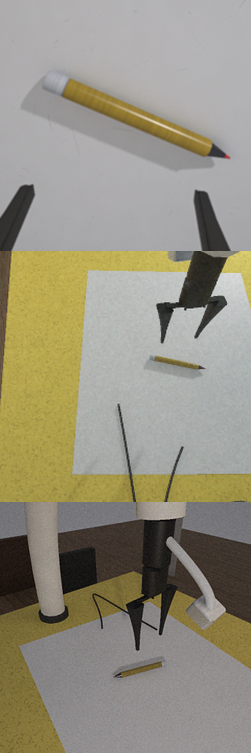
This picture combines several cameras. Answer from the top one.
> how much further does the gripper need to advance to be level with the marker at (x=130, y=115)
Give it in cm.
About 7.7 centimetres
